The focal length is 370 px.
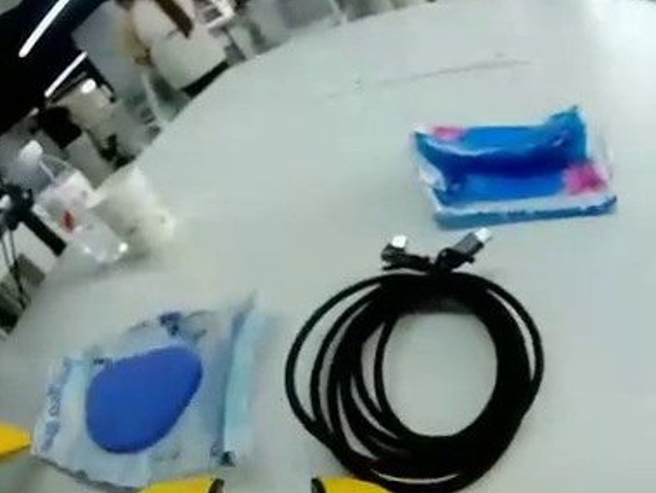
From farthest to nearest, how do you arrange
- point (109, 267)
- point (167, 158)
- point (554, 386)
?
point (167, 158) → point (109, 267) → point (554, 386)

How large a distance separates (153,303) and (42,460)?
0.174 metres

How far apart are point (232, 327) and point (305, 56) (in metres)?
0.692

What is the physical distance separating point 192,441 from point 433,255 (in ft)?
0.561

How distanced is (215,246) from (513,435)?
0.866 feet

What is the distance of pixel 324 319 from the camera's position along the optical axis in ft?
0.665

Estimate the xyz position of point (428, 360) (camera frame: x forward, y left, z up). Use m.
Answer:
(0.162, -0.049, -0.051)

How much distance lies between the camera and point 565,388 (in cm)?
12.5

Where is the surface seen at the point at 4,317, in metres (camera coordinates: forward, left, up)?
(1.067, 1.336, -0.249)

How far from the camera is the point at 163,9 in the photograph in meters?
1.622

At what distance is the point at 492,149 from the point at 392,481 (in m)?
0.201

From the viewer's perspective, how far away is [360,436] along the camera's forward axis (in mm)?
141

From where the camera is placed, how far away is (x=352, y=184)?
0.952 feet

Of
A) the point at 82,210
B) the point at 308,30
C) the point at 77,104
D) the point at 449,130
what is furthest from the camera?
the point at 77,104

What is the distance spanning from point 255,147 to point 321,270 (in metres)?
0.254

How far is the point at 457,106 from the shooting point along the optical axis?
1.059ft

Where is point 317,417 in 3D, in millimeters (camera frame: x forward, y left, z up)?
(152, 3, -76)

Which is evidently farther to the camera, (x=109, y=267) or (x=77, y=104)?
(x=77, y=104)

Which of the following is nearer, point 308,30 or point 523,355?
point 523,355

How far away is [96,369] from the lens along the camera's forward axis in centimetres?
24.4

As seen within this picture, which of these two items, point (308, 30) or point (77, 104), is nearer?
point (308, 30)

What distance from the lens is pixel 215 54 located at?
190.6 cm

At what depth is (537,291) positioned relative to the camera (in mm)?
164
